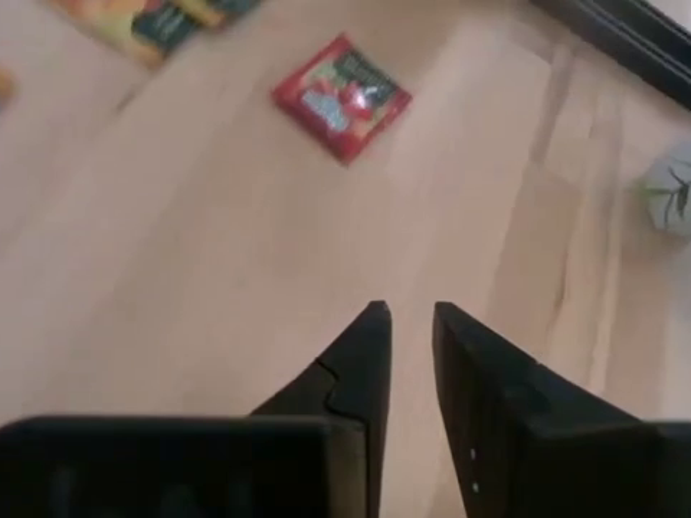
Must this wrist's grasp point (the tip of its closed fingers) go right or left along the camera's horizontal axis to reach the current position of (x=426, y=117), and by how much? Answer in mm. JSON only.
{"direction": "right", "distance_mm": 41}

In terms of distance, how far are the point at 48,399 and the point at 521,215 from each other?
289 mm

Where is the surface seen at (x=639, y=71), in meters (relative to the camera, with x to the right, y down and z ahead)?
(0.272, -0.174, 0.415)

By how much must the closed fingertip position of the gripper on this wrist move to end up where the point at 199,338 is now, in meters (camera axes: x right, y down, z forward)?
(-0.086, 0.021, 0.121)

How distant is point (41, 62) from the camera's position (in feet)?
0.825

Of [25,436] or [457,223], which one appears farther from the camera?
[457,223]

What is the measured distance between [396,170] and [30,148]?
19.8 cm

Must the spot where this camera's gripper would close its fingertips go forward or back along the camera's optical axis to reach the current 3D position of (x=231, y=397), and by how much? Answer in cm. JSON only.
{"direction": "forward", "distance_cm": 11.6}

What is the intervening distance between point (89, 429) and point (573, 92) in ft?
1.432

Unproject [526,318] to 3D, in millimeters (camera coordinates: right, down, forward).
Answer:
(115, 38, 292)

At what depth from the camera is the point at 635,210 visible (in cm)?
35.9

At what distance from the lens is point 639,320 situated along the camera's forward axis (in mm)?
321

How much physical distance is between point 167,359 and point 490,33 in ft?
1.129

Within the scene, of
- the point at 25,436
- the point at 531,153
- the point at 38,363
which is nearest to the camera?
the point at 25,436

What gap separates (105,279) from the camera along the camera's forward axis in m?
0.225

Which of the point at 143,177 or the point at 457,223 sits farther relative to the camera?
the point at 457,223

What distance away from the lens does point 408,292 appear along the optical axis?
0.273 meters

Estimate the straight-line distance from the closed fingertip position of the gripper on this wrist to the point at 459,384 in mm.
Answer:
26

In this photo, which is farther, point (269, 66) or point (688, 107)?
point (688, 107)

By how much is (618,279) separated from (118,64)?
35.2 cm

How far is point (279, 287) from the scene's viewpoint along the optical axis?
0.250m

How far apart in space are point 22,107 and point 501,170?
0.945 feet

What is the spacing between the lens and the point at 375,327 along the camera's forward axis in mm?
96

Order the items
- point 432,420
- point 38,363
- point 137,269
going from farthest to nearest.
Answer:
point 432,420, point 137,269, point 38,363

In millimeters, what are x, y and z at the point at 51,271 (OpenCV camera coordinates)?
(-134, 6, 219)

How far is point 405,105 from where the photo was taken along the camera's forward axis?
0.318m

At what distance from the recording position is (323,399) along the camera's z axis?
66mm
